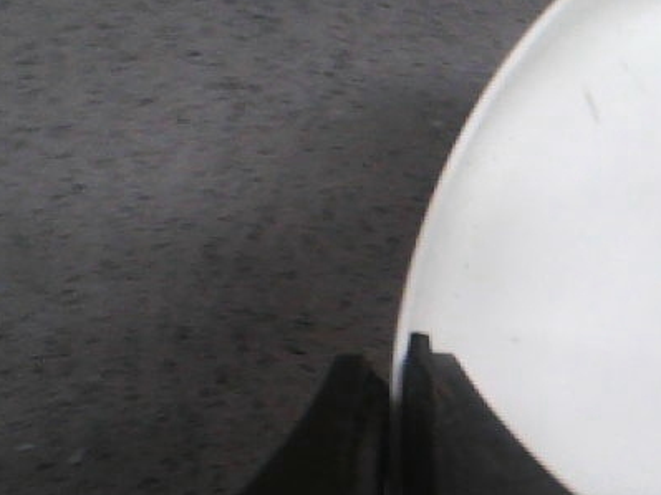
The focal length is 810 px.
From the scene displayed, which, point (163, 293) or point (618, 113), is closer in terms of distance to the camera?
point (618, 113)

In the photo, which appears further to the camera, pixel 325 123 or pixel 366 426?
pixel 325 123

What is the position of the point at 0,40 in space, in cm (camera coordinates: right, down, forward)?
(-10.8, -6.8, 27.5)

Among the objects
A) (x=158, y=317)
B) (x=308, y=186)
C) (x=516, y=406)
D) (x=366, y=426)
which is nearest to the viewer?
(x=366, y=426)

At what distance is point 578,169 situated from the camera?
157 mm

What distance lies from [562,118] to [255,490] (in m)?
0.10

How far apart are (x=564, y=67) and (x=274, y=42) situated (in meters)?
0.16

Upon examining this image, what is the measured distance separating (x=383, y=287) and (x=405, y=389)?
0.522ft

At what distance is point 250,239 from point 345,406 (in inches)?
6.78

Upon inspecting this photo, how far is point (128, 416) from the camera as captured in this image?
24.5 cm

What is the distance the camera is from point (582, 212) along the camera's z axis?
0.513ft

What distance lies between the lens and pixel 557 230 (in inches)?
6.11

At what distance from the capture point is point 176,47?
0.950ft

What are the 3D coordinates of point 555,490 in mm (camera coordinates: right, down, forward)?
(22, 24, 80)

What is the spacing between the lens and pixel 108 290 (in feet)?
0.84

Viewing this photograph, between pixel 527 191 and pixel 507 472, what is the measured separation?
0.263 ft

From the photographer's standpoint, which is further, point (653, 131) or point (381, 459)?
point (653, 131)

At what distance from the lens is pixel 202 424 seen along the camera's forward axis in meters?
0.25

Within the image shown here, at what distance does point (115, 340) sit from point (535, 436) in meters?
0.14

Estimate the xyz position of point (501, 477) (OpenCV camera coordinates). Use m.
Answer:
(0.017, 0.023, 0.082)

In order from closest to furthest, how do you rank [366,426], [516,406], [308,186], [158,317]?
[366,426] < [516,406] < [158,317] < [308,186]

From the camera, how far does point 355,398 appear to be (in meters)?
0.10

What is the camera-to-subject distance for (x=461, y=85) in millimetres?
313
